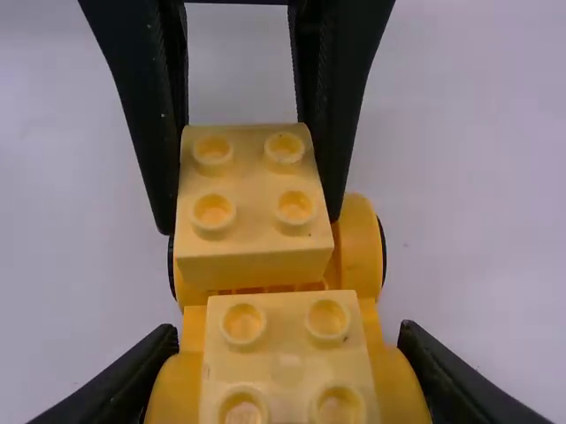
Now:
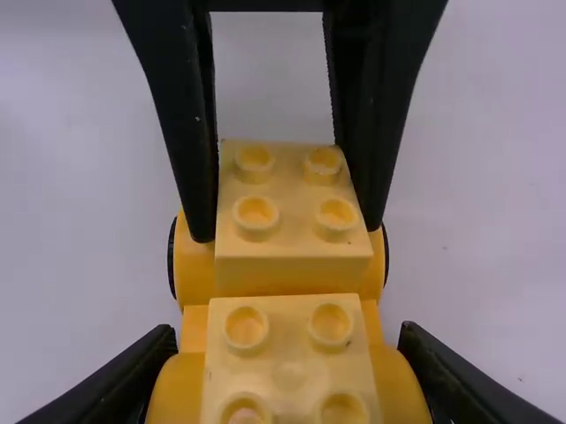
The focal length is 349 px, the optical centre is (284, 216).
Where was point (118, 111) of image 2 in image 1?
[80, 116]
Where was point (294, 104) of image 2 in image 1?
[260, 105]
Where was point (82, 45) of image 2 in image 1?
[41, 48]
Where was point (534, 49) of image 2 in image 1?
[495, 46]
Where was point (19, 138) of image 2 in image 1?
out of view
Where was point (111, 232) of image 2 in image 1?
[72, 242]
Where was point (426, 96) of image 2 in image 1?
[391, 94]
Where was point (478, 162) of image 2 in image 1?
[441, 157]
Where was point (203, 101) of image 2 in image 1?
moved
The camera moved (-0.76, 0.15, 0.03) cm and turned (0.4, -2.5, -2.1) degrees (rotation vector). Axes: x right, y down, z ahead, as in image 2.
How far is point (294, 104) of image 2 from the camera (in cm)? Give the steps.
In image 1: (260, 105)
Lens distortion: small
With the camera's turn undone = (260, 105) rotated by (-0.4, 2.5, 2.1) degrees = (279, 107)
Shift in x = 279 − 294 = -15 px
Pixels from centre = 279 − 284 = -5 px
Depth = (focal length × move right − pixels from centre × move ahead) ÷ shift = (349 × (-0.76) − (-5) × 0.03) ÷ (-15) = (-265.24 − (-0.15)) ÷ (-15) = -265.09 ÷ (-15) = 17.7 cm
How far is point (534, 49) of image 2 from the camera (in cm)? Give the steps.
In image 1: (495, 46)
Lens distortion: small
With the camera's turn undone = (495, 46) rotated by (-0.4, 2.5, 2.1) degrees = (522, 53)
Shift in x = 522 − 534 = -12 px
Pixels from centre = 522 − 284 = 238 px
Depth = (focal length × move right − pixels from centre × move ahead) ÷ shift = (349 × (-0.76) − 238 × 0.03) ÷ (-12) = (-265.24 − 7.14) ÷ (-12) = -272.38 ÷ (-12) = 22.7 cm
